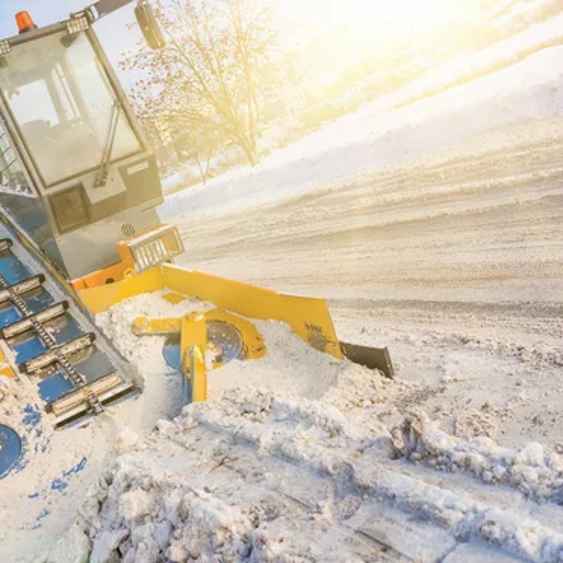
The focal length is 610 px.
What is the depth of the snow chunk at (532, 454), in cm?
260.7
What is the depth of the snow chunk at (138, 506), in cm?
334.2
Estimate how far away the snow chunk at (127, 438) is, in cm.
422.1
